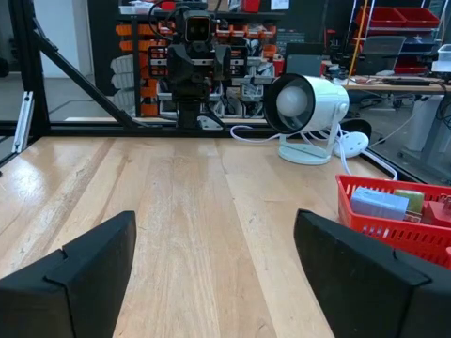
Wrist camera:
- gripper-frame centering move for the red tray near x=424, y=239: 234 mm to the right, 120 mm down
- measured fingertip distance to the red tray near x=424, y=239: 311 mm
